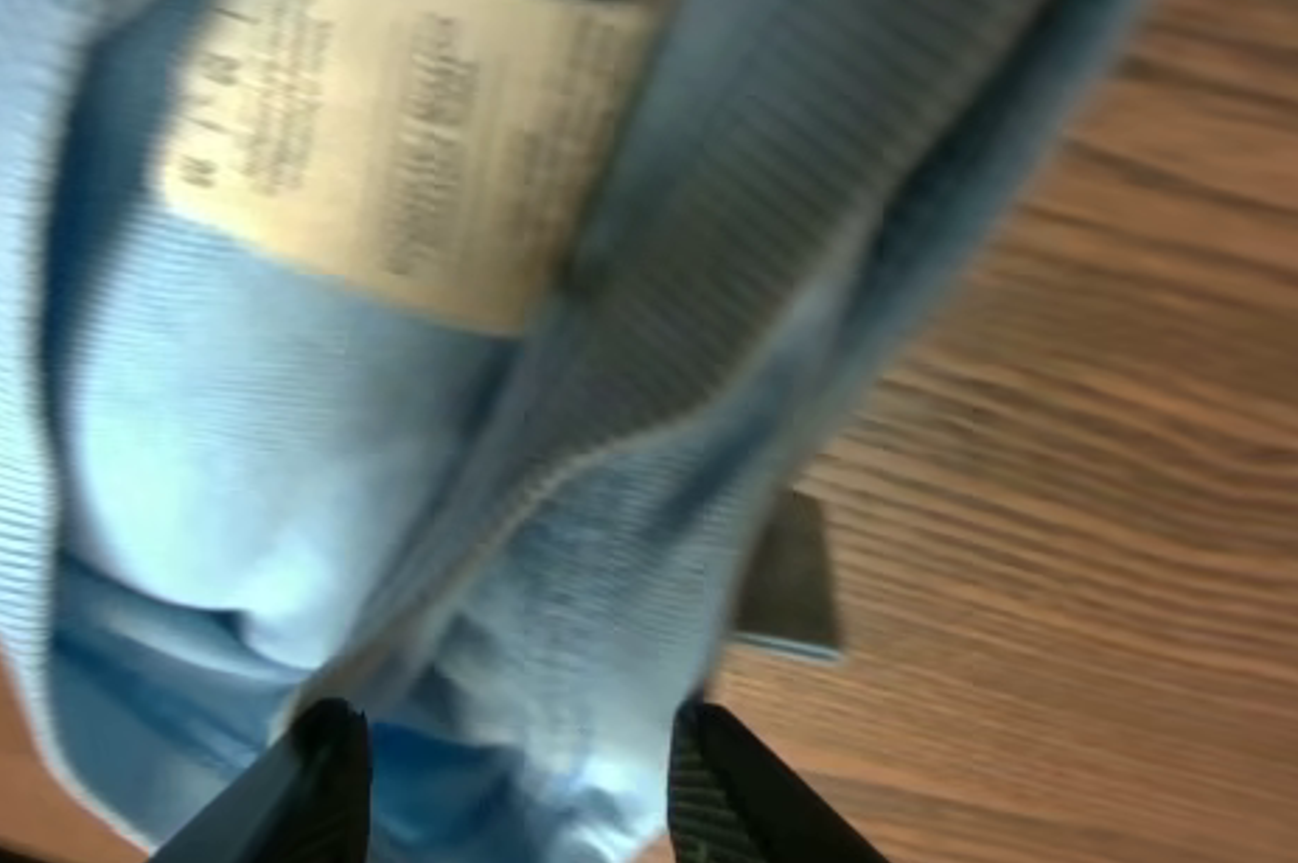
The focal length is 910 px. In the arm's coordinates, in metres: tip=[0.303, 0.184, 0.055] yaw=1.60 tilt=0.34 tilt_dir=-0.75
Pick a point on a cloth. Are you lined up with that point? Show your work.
Cloth: at (259, 494)
Going straight down, the gripper lands at: (613, 403)
Offset right in the picture ≈ -0.034 m
Offset up in the picture ≈ 0.016 m (as if seen from straight overhead; perspective puts the point's pixel below the landing spot)
Picture right, in the arm's axes = (cos(yaw), sin(yaw)) = (cos(1.60), sin(1.60)) = (-0.029, 1.000)
Picture up, in the arm's axes = (-sin(yaw), cos(yaw)) = (-1.000, -0.029)
Move = offset right × picture right + offset up × picture up = -0.034 × (-0.029, 1.000) + 0.016 × (-1.000, -0.029) = (-0.015, -0.034) m
New position = tip + move = (0.303, 0.184) + (-0.015, -0.034) = (0.288, 0.150) m
Length of the move = √((-0.015)² + (-0.034)²) = 0.037 m
Lined up (within 0.02 m)? 0.037 ≥ 0.02, so no
